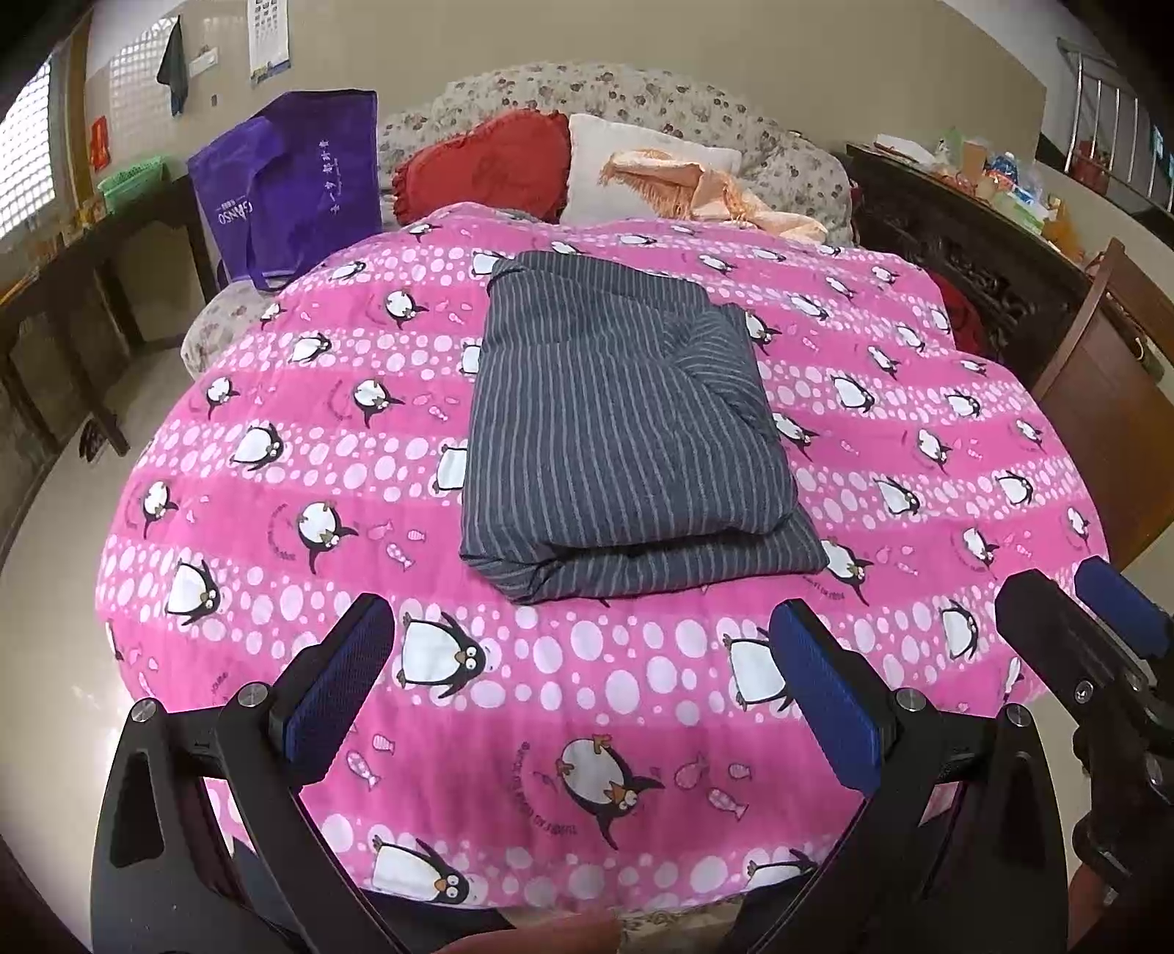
If the photo were mistakenly rotated 180 degrees and then flipped left-to-right, which side of centre would the purple bag seen at column 287, row 190 be on, left or right?
[1] right [2] left
=> 2
If the purple bag seen at column 287, row 190 were pushed sideways toward the image's nearest edge, would it go right or left?
[1] left [2] right
=> 1
